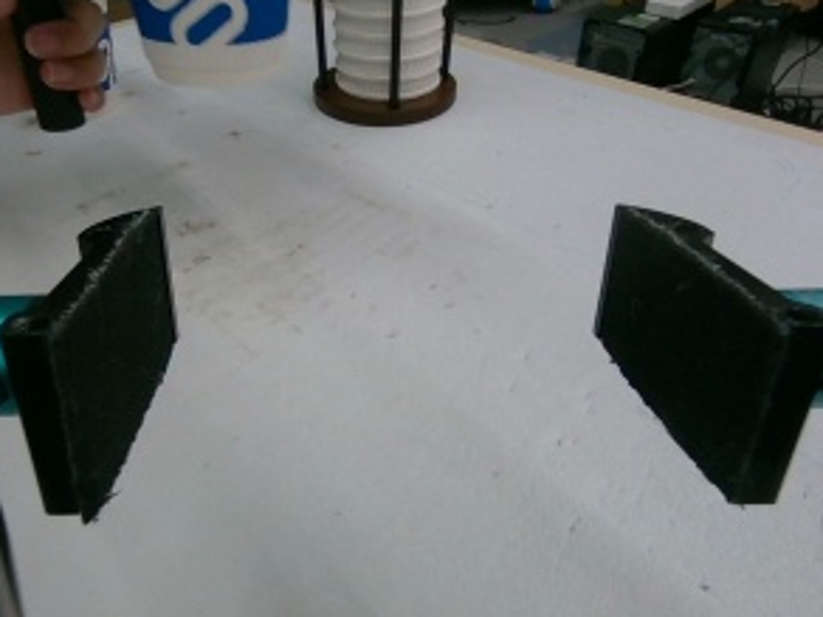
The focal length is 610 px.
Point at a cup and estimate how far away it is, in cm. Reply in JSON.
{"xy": [212, 4], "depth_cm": 22.1}
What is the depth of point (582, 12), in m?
2.77
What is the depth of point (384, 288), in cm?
29.0
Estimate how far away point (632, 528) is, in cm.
19.3
